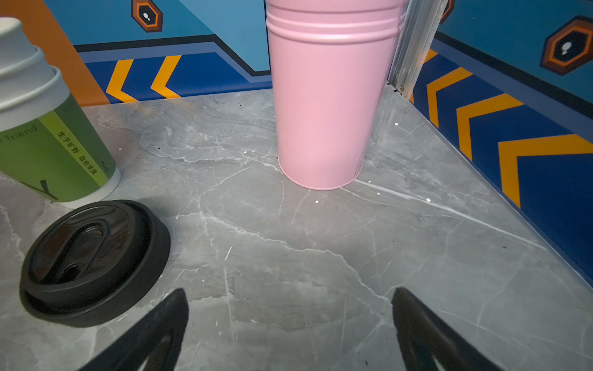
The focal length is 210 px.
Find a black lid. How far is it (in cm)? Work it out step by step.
Location: (95, 260)
Opposite edges: (53, 223), (132, 306)
Span in pixels = sqrt((132 - 53)^2 + (306 - 223)^2) = 115 px
Physical span: about 8.7 cm
Distance = focal length * physical span / span in pixels = 210 * 8.7 / 115 = 15.9 cm
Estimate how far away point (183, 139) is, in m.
0.297
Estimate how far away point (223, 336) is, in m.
0.148
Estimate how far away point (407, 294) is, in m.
0.085
